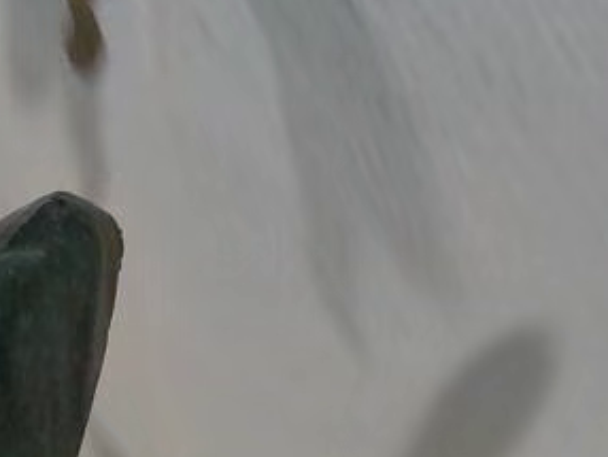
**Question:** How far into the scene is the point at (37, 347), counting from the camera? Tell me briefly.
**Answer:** Approximately 3.0 in.

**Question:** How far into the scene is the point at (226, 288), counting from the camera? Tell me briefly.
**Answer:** Approximately 9.0 in.

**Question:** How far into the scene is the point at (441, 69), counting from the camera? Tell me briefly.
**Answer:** Approximately 5.9 in.

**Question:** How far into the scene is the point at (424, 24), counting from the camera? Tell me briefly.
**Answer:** Approximately 5.8 in.

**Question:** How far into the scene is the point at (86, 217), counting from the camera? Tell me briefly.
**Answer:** Approximately 3.8 in.

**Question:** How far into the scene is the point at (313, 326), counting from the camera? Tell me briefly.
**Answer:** Approximately 8.4 in.

